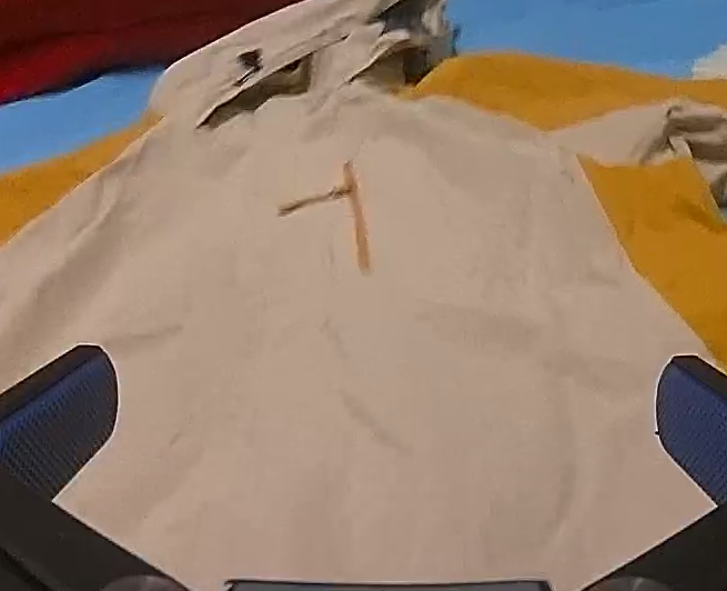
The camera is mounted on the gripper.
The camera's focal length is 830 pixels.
How far away does the surface at <422, 361> sit from the point where this was shot (mm)?

439 millimeters

How far away does the surface at <554, 376> sit from the point where this was shot (mm)?

415 millimeters

How far away does the surface at <285, 416> sit from the point where this was shot (mm)?

430 millimeters

How far away does the surface at <324, 334> sit from the point where this was shot (mm)?

477 millimeters

How far away does the surface at <149, 348> sit from the point where this was shot (mm)?

501 millimeters

How far away does the surface at <556, 77> sit from the point where this was shot (mm)?

681 millimeters

Range to the surface at <403, 451> (mm)?

392 millimeters

how far apart the surface at <554, 376> and the surface at <285, 416>
(Unit: mm)

139 millimeters

